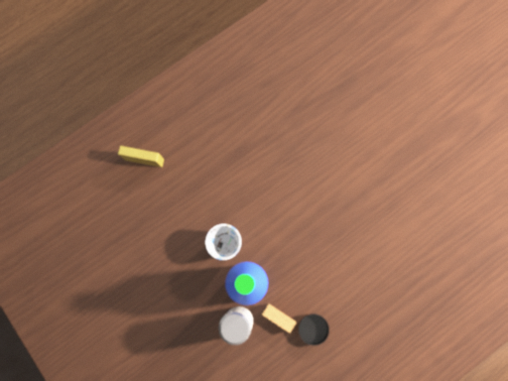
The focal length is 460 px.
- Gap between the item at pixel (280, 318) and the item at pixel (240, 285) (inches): 0.8
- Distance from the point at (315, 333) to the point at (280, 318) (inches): 3.0
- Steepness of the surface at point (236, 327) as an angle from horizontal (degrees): 0
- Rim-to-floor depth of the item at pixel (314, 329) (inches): 0.7
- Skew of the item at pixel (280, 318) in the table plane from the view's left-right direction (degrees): 33
